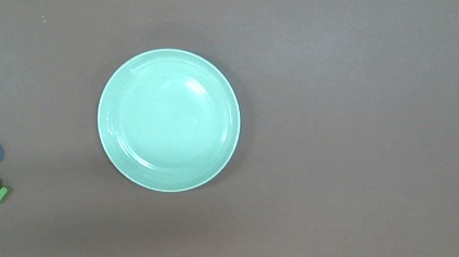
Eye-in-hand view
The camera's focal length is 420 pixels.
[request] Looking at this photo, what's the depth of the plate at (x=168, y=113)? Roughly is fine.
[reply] 60 cm.
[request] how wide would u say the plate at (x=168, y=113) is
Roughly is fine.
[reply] 20 cm.
